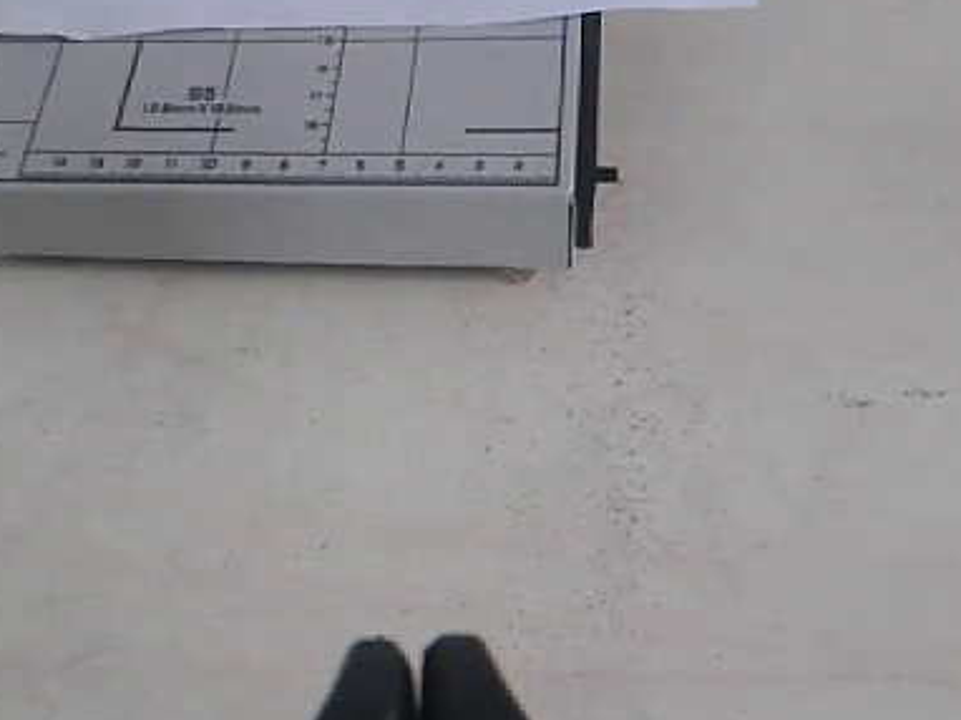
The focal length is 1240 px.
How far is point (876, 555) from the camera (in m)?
0.289
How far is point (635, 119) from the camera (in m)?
0.362
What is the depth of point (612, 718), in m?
0.276
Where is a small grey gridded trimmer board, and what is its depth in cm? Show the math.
Pixel: (416, 147)
Edge pixels: (254, 31), (254, 260)
Apparent span = 260 - 31 = 229 px
True span: about 6.3 cm
Distance = focal length * true span / apparent span = 1240 * 6.3 / 229 = 34.1 cm
